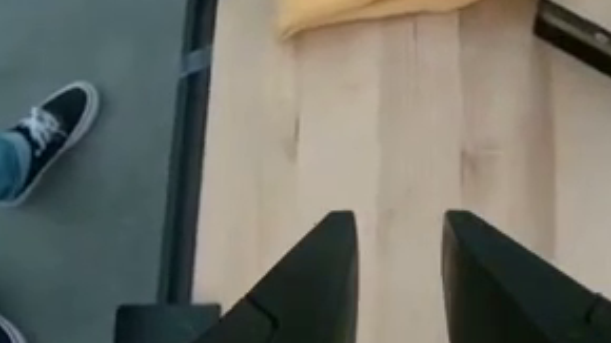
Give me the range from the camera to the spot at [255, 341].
Looks like 0.066 m.
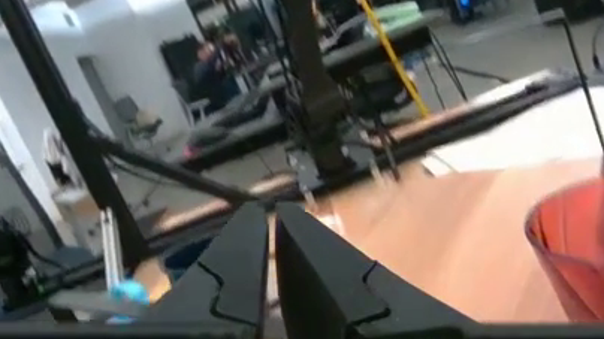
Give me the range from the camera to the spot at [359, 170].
Looks like 0.766 m.
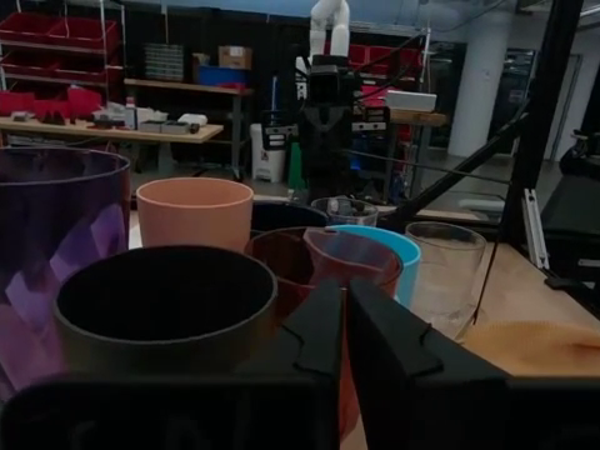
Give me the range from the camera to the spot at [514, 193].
Looks like 0.747 m.
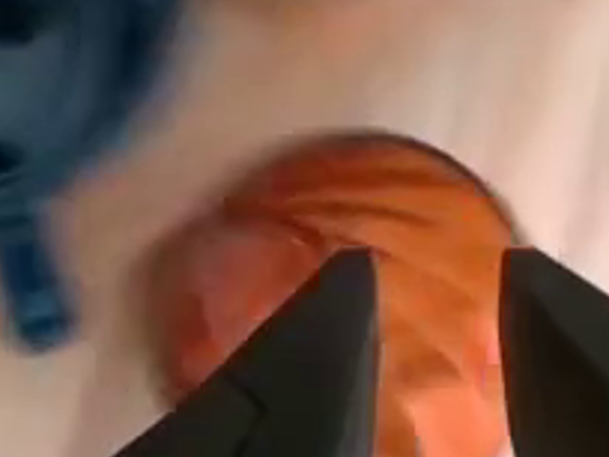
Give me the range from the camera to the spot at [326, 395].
Looks like 0.072 m.
